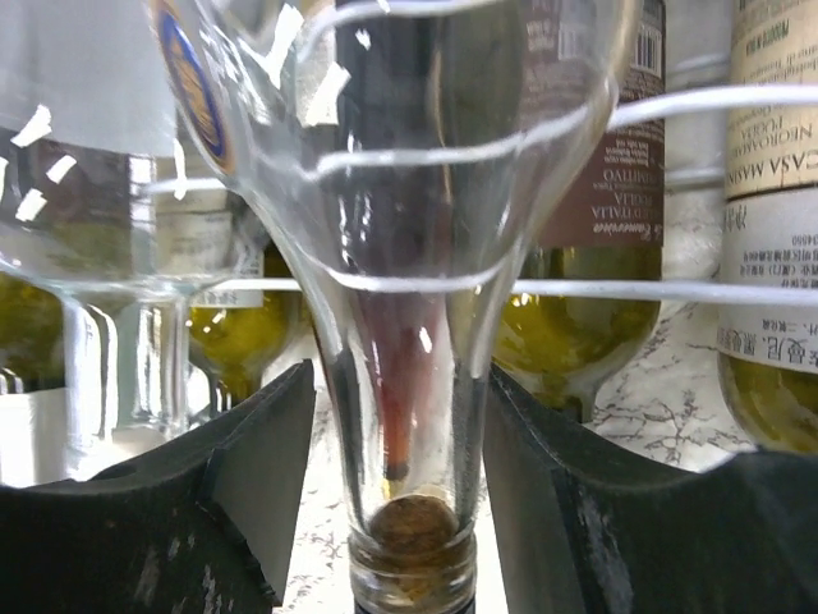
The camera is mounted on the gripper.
[request] If the wine bottle at (32, 370)'s image x-coordinate (increasing rightward) were mistakenly reported using the white label at (228, 299)'s, would the value be too large or too small?
[reply] Too large.
[request] If a spotlight crossed the photo starting at the right edge, would it light the white label at (228, 299) after or before lighting the centre?
[reply] After.
